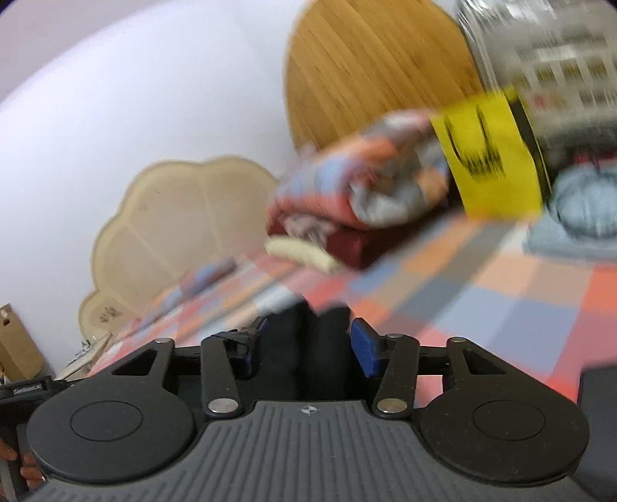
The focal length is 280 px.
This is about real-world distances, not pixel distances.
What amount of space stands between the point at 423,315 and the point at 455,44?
700 millimetres

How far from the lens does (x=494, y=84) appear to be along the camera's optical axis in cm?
50.4

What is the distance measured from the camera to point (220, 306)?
95.3 cm

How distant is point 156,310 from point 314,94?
1.341 meters

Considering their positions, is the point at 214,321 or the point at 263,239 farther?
the point at 263,239

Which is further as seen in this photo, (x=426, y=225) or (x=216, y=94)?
(x=216, y=94)

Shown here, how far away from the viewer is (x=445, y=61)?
614 millimetres

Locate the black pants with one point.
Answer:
(305, 348)

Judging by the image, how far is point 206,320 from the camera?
87.7 centimetres

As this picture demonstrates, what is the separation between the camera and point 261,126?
1.718 m

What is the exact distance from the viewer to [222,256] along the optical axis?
1.718 m

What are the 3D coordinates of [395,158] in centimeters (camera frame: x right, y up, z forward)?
(19.1, 21.4, 62.2)

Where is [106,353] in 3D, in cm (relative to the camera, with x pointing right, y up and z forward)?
(-103.7, -51.1, 110.8)

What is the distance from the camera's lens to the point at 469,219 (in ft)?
1.923

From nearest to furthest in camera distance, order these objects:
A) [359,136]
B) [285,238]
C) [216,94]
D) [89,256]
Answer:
[359,136]
[285,238]
[89,256]
[216,94]

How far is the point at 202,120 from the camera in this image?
61.97 inches

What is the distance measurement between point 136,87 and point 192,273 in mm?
1276

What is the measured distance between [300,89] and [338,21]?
551 millimetres
